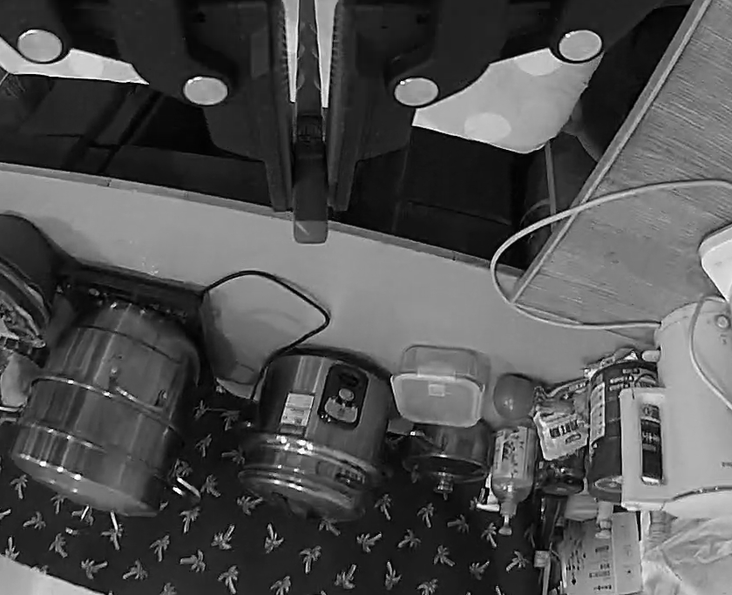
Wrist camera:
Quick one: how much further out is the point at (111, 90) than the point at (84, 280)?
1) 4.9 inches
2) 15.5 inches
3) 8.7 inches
1
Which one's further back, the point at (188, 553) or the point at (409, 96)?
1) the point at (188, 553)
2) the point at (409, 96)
1
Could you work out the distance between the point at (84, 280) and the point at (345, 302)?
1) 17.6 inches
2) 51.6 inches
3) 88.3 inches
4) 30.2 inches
1
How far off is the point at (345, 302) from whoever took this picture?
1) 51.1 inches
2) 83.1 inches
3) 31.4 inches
3
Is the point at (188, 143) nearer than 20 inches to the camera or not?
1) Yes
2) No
2
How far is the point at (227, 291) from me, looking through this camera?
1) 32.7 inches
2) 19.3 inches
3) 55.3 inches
1
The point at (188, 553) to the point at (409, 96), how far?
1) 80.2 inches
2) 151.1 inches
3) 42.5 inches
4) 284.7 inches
3
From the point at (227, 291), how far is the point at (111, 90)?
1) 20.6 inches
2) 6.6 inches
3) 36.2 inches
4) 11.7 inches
1
